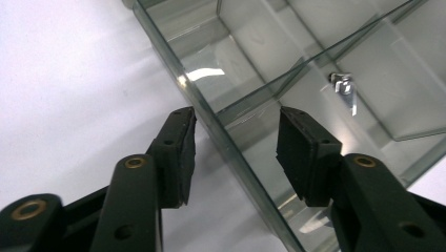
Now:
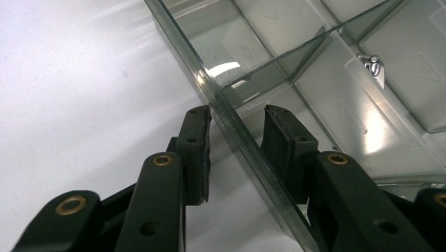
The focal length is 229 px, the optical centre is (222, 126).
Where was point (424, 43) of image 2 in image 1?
[388, 66]
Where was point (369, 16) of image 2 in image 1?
[342, 44]
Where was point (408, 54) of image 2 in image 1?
[376, 73]
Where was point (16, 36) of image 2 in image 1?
[18, 57]
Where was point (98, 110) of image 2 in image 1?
[100, 127]
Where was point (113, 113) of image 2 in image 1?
[114, 130]
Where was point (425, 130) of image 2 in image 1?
[391, 138]
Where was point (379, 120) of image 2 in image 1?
[349, 135]
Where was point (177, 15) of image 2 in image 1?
[170, 37]
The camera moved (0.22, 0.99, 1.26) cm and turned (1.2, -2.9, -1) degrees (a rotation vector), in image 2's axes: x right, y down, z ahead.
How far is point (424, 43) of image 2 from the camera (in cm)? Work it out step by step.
Match in image 1: (388, 66)
Lens distortion: small
With the camera's turn undone = (388, 66) rotated by (-1.2, 2.9, 1) degrees = (406, 72)
Parallax in y = 72 − 43 = 29 px
Pixels from centre = 72 − 126 = -54 px
Depth = (focal length × move down − pixels from centre × move ahead) / parallax = (229 × 0.99 − (-54) × 1.26) / 29 = (226.71 − (-68.04)) / 29 = 294.75 / 29 = 10.2 cm
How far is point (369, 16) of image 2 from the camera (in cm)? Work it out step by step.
Match in image 1: (342, 44)
Lens distortion: small
With the camera's turn undone = (342, 44) rotated by (-1.2, 2.9, 1) degrees = (358, 49)
Parallax in y = 49 − 16 = 33 px
Pixels from centre = 49 − 126 = -77 px
Depth = (focal length × move down − pixels from centre × move ahead) / parallax = (229 × 0.99 − (-77) × 1.26) / 33 = (226.71 − (-97.02)) / 33 = 323.73 / 33 = 9.8 cm
